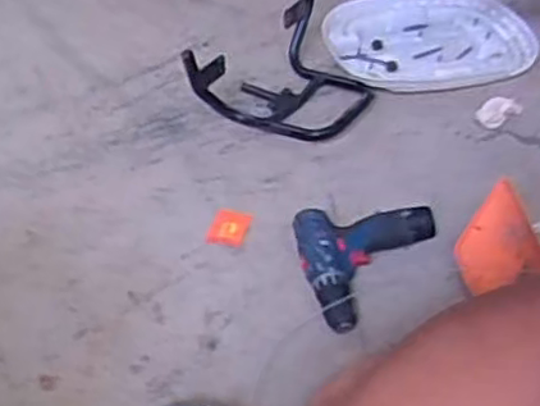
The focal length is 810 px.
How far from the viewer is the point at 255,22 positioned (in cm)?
159.0

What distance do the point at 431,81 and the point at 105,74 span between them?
0.576 metres

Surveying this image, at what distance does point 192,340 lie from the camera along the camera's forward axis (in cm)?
100.0

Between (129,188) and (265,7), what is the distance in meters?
0.590

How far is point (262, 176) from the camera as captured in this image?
1228mm

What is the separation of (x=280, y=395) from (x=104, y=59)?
788 millimetres

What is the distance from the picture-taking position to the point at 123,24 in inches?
61.47

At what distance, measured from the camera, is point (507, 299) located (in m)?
0.387

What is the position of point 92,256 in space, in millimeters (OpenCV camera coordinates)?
(-243, 74, 1098)

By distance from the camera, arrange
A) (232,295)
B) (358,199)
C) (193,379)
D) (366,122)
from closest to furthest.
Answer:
(193,379), (232,295), (358,199), (366,122)

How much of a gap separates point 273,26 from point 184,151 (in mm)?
414

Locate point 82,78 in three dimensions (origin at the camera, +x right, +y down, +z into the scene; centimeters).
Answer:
(-33.1, -21.9, 142.0)

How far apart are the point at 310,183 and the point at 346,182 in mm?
54

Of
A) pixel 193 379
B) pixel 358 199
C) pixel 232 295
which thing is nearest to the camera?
pixel 193 379

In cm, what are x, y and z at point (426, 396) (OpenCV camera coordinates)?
(6.7, 8.3, 34.6)

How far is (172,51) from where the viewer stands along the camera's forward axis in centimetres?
149.7

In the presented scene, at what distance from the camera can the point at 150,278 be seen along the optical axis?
106.3 centimetres

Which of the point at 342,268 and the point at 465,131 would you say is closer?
the point at 342,268

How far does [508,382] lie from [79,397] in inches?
26.69

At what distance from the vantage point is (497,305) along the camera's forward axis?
38.4cm

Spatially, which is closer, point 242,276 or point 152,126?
point 242,276

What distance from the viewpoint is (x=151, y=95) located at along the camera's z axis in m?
1.409

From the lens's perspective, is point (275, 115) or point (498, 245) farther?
point (275, 115)
